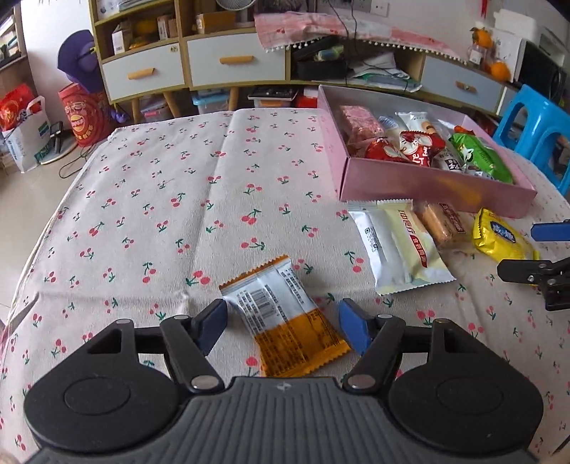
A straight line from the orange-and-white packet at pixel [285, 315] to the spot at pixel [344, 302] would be 3.4 cm long.
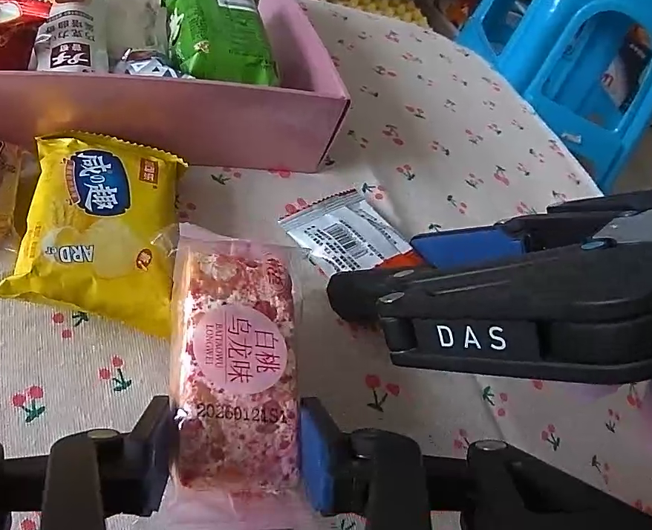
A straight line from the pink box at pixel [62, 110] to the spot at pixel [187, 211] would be 6.6 cm long.
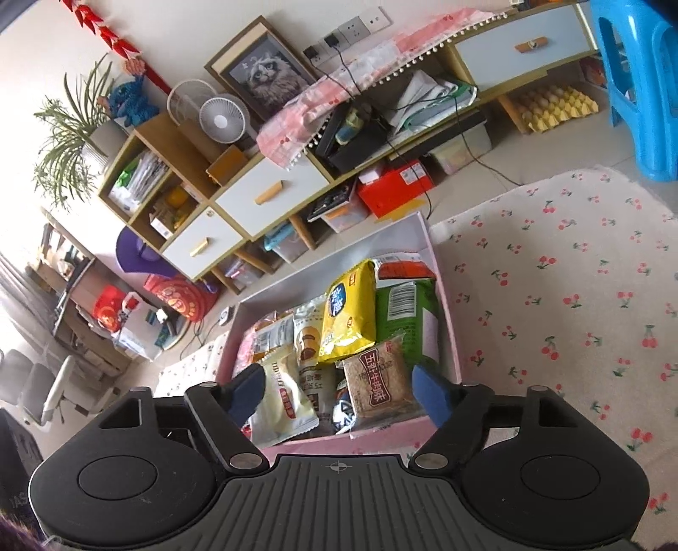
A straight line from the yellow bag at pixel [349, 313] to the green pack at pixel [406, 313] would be 4.2 cm long.
